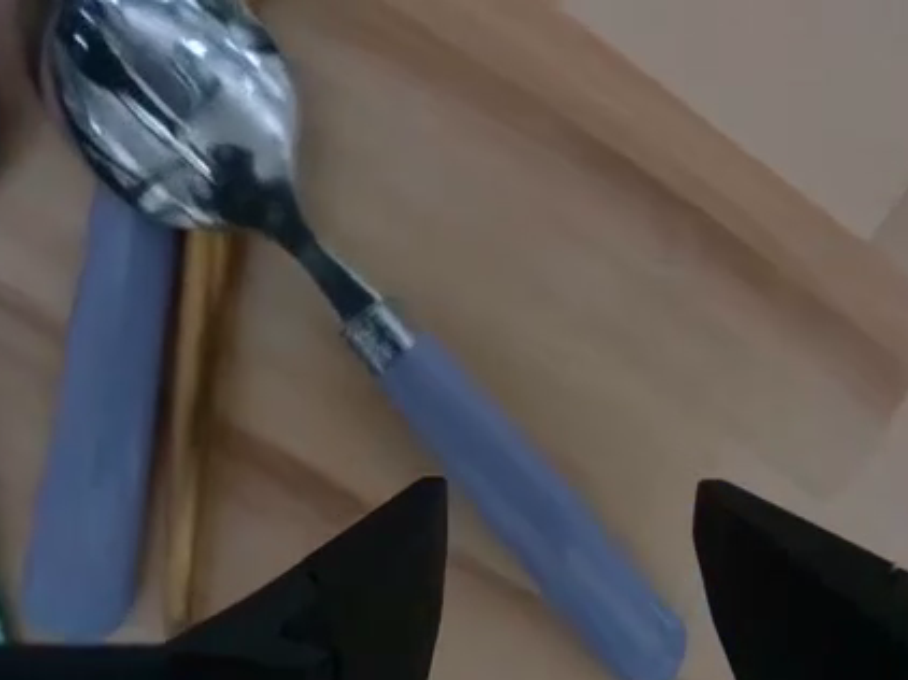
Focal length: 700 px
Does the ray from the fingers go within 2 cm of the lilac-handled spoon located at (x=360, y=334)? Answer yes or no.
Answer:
No
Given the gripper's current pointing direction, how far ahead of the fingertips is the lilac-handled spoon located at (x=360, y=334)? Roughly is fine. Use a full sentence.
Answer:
Looking down the gripper's axis, the fingertips are behind the lilac-handled spoon located at (x=360, y=334) by 2 cm.
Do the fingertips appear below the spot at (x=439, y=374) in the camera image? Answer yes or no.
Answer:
Yes.
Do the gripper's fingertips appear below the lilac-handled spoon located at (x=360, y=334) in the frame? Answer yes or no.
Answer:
Yes.
